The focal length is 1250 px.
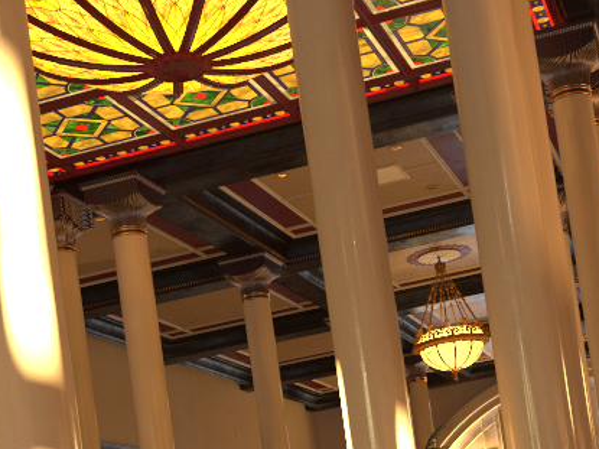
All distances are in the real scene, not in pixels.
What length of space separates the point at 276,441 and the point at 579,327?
13.5 ft

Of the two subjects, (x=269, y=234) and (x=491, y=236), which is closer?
(x=491, y=236)

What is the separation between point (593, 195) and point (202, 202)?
17.5 feet

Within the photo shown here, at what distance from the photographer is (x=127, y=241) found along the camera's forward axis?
44.4 feet

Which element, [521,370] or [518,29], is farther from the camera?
[518,29]

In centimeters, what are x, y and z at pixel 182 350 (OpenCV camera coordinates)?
(-200, 213, 2192)

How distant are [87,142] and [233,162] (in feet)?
4.79

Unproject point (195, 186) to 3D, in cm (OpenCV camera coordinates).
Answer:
(-111, -36, 1417)

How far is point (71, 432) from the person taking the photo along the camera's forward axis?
126 inches

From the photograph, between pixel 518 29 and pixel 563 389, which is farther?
pixel 518 29

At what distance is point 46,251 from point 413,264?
16.2m

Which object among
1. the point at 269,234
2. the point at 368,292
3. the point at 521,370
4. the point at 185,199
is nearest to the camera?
the point at 521,370

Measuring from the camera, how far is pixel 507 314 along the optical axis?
622 cm

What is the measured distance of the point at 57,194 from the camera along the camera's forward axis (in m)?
13.7

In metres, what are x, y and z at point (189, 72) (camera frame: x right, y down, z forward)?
(-0.87, -1.14, 10.72)

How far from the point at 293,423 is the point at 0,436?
82.9ft

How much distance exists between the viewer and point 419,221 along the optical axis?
16.9 m

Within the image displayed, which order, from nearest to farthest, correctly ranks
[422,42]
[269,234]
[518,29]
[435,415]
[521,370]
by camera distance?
[521,370], [518,29], [422,42], [269,234], [435,415]

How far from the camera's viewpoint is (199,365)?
76.0 feet

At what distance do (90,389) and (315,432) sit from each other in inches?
643

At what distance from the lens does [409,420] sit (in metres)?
6.40

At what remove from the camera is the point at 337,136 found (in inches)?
266

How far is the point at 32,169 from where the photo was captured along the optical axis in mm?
3388
